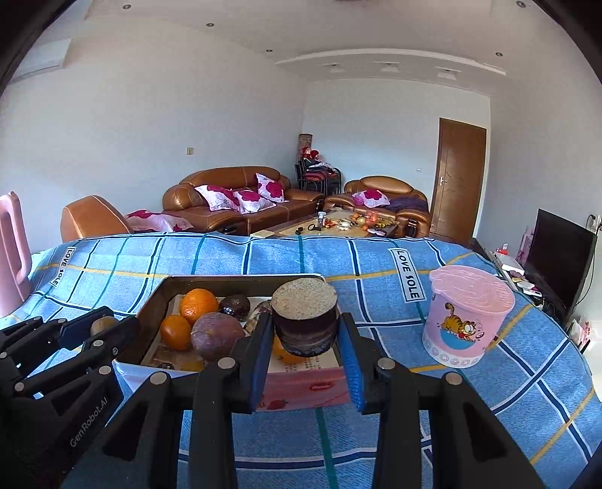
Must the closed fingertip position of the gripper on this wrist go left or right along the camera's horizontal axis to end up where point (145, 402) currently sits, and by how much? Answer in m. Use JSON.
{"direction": "left", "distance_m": 0.052}

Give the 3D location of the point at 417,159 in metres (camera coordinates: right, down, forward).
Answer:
(1.948, -1.710, 3.363)

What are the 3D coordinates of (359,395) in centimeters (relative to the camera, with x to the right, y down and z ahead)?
(1.9, 4.6, 6.7)

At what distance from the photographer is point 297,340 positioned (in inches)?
4.17

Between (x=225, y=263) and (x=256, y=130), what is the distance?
345.0cm

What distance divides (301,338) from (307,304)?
0.017 m

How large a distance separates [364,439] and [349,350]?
107 millimetres

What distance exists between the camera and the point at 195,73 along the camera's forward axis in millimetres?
1882

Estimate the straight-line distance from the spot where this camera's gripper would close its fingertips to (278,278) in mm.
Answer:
153

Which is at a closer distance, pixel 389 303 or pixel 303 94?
pixel 389 303

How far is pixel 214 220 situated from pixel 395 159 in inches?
126.34

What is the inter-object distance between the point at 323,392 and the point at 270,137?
3879 mm

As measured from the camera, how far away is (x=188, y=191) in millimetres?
2112

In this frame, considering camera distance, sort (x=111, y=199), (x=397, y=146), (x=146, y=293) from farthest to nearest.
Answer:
(x=397, y=146), (x=111, y=199), (x=146, y=293)

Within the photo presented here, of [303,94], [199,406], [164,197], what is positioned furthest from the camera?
[303,94]

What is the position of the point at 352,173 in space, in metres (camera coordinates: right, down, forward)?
(0.890, -1.537, 3.925)

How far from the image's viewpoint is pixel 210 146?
2.510 meters

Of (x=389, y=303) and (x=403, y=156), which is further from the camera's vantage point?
(x=403, y=156)

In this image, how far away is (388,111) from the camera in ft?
10.781

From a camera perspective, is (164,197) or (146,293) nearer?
(146,293)

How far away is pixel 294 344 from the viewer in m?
0.108

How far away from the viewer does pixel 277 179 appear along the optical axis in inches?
131.70

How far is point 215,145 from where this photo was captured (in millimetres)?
2563

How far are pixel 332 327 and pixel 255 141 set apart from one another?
3608 mm

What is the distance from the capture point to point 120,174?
5.318ft

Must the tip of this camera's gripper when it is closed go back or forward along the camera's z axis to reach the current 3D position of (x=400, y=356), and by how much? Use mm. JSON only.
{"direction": "forward", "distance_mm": 85}

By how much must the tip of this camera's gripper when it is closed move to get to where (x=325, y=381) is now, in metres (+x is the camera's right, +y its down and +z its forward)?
(0.014, 0.050, 0.017)
